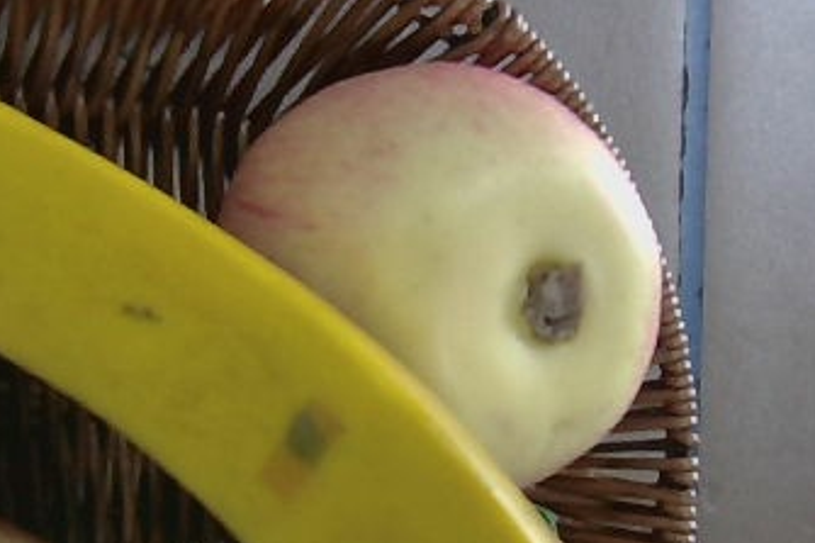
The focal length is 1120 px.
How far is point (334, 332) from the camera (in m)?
0.131
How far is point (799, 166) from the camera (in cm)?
34.5
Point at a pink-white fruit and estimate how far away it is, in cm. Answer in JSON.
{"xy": [431, 193], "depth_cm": 17.8}
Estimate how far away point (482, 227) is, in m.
0.179
